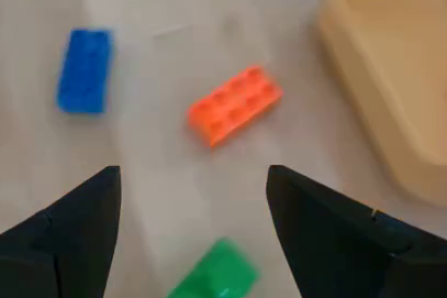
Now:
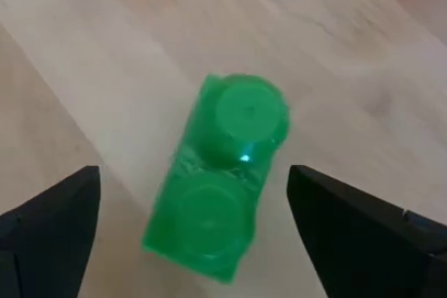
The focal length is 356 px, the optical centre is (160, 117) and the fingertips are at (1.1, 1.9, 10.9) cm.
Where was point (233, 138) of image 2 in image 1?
[217, 282]
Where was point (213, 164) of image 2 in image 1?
[201, 294]
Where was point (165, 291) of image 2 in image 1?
out of view
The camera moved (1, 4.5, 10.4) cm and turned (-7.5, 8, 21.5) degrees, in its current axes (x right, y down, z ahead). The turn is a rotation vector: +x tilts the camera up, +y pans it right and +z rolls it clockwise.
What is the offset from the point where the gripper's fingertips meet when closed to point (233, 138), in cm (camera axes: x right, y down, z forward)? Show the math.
Same point in image 1: (217, 282)
Lens distortion: small
With the camera's turn undone = (217, 282) rotated by (7.5, -8, -21.5) degrees = (211, 206)
Disparity in y = 206 − 138 = 68 px
Pixels from centre = 206 − 117 = 89 px
Depth = (focal length × move down − pixels from centre × move ahead) ÷ disparity = (356 × 4.5 − 89 × 10.4) ÷ 68 = (1602 − 925.6) ÷ 68 = 676.4 ÷ 68 = 9.9 cm
Right of the camera = (x − centre x) × depth ÷ focal length = (233 − 160) × 9.9 ÷ 356 = 2.0 cm
Down from the camera = (y − centre y) × depth ÷ focal length = (138 − 117) × 9.9 ÷ 356 = 0.6 cm
Offset = (right, down, depth) − fingertips = (2.0, 0.6, 9.9) − (1.1, 1.9, 10.9) = (0.9, -1.3, -1.0) cm
If I closed now, would that point be between the fingertips? maybe
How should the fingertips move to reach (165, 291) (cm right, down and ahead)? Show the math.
Same point in image 1: out of view, so can't triangulate
Depth ≈ 12.3 cm
Right of the camera = (x − centre x) × depth ÷ focal length = (165 − 160) × 12.3 ÷ 356 = 0.2 cm
Down from the camera = (y − centre y) × depth ÷ focal length = (291 − 117) × 12.3 ÷ 356 = 6.0 cm
Offset = (right, down, depth) − fingertips = (0.2, 6.0, 12.3) − (1.1, 1.9, 10.9) = (-0.9, 4.1, 1.4) cm
If I closed now, would that point be between the fingertips? no
